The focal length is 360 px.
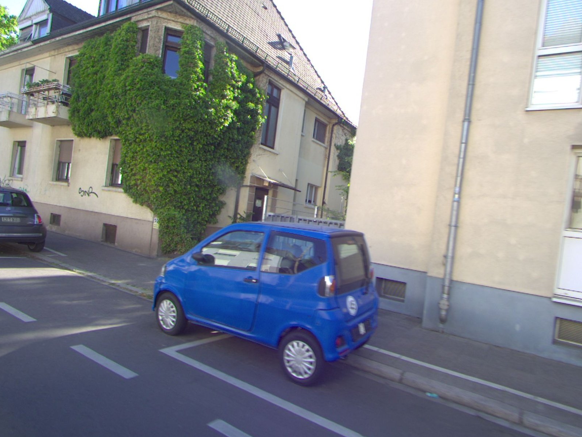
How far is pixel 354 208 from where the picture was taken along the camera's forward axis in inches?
300

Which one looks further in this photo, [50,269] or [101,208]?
[101,208]

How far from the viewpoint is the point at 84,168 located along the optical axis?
13151mm

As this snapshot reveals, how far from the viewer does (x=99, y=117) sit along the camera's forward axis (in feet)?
37.8

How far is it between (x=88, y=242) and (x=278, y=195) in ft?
22.4

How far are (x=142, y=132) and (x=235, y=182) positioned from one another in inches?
146

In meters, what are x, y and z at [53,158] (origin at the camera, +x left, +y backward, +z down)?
(9.03, -14.46, -2.20)

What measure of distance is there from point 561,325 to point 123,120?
11.4m

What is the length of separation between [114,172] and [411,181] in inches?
390

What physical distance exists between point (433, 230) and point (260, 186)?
858 centimetres

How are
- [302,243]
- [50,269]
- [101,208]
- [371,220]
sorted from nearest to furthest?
[302,243]
[371,220]
[50,269]
[101,208]

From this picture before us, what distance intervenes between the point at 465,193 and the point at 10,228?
9.66 m

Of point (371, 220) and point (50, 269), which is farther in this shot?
point (50, 269)

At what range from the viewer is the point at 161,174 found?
34.4ft

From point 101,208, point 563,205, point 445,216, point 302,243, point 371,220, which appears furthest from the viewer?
point 101,208

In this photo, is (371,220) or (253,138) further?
(253,138)

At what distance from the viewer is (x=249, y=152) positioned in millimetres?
13322

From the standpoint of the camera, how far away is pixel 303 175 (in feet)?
55.5

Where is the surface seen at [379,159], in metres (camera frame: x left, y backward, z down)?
(-1.82, -7.37, -1.16)

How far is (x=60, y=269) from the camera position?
8.12 m

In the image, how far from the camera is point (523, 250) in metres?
5.29

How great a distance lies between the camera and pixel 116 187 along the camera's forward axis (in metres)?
12.2

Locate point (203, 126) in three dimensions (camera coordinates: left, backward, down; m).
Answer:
(2.59, -11.04, -2.63)
